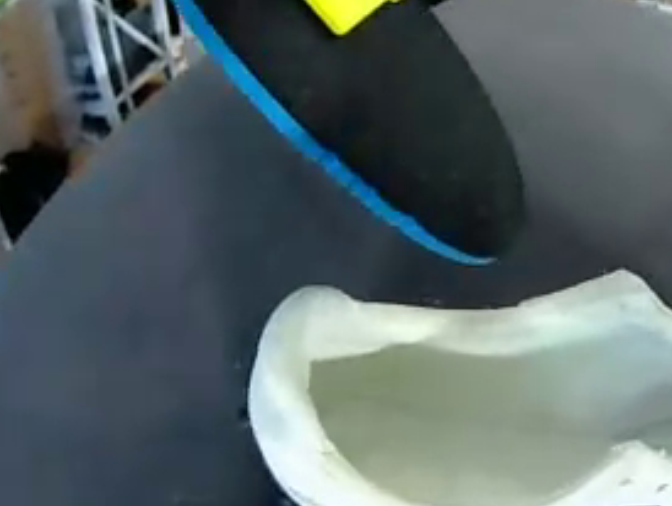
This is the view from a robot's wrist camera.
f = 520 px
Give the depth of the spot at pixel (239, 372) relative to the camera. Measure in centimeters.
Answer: Seen from the camera, the spot at pixel (239, 372) lies at a depth of 28 centimeters.
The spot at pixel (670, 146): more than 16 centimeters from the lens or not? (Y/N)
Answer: Y
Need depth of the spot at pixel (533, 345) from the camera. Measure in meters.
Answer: From the lens, the spot at pixel (533, 345) is about 0.17 meters away.
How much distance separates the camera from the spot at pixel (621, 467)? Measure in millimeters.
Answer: In camera coordinates, the spot at pixel (621, 467) has a depth of 110 millimeters.
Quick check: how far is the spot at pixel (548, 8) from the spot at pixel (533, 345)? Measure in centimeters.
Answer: The straight-line distance between the spot at pixel (548, 8) and the spot at pixel (533, 345) is 61 centimeters.
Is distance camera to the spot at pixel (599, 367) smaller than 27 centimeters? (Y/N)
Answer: Y
